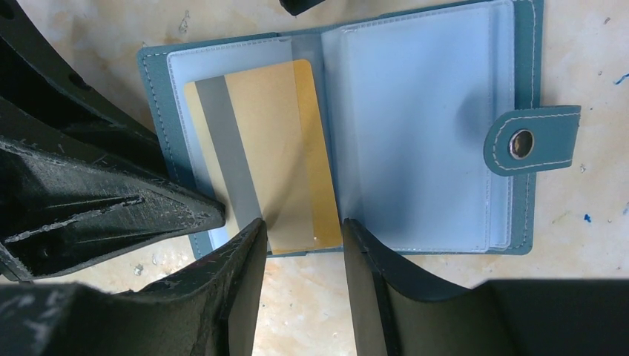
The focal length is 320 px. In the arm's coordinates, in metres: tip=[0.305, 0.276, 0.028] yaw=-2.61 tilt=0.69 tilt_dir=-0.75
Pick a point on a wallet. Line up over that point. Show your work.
Wallet: pixel (442, 133)
Going straight down, the gripper lands at: (306, 224)
Offset right in the picture: about 0.056 m
Offset up in the picture: about 0.042 m
Picture right, in the arm's axes = (cos(yaw), sin(yaw)) = (cos(-2.61), sin(-2.61)) = (-0.862, -0.507)
Picture up, in the arm's axes = (-sin(yaw), cos(yaw)) = (0.507, -0.862)
Move = offset right * picture right + offset up * picture up = 0.056 * (-0.862, -0.507) + 0.042 * (0.507, -0.862) = (-0.027, -0.065) m
Target = tip + move = (0.305, 0.276) + (-0.027, -0.065) = (0.278, 0.211) m
Distance to move = sqrt((-0.027)^2 + (-0.065)^2) = 0.070 m
Lined up before moving (within 0.02 m)? 0.070 >= 0.02, so no
